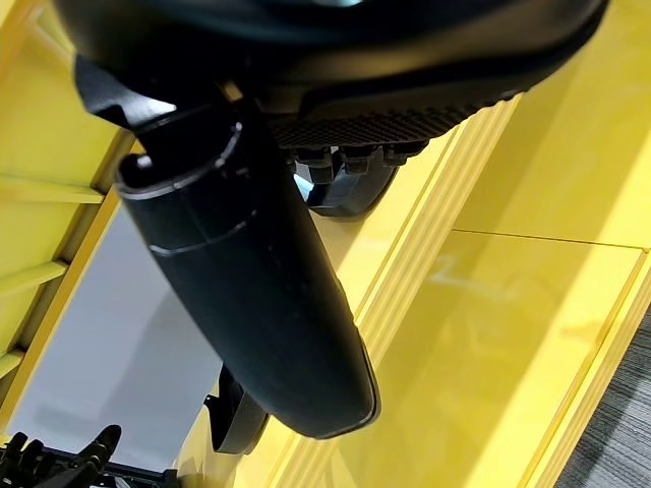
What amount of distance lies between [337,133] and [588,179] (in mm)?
545

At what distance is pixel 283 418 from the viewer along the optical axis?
0.08 meters

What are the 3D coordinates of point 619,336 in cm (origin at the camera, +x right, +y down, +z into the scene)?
(32.3, 9.1, 33.4)

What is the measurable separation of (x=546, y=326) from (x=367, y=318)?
0.28 m

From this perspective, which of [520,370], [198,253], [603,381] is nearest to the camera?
[198,253]

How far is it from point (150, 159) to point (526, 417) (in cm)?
47.0

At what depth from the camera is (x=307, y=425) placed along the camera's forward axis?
0.08 metres

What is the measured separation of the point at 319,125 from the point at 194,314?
4.9cm

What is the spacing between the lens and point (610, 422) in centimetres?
50.7

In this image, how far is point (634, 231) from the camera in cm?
36.9

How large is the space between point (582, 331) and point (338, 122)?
17.39 inches

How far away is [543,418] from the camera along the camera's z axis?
13.92 inches

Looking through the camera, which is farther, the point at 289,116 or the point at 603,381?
the point at 603,381

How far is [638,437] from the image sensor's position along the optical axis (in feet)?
1.54

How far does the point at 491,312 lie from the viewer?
47.5 cm

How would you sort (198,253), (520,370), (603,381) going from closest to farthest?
(198,253) → (603,381) → (520,370)

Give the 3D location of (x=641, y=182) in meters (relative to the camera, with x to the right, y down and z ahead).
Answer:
(0.405, -0.091, 0.388)

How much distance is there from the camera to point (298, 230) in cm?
6.3

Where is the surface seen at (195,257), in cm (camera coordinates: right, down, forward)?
(-2.4, 0.1, 5.7)

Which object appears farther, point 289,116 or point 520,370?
point 520,370

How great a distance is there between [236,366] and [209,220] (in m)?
0.04

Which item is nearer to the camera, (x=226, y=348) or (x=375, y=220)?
(x=226, y=348)

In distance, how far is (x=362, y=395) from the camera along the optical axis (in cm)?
8.3
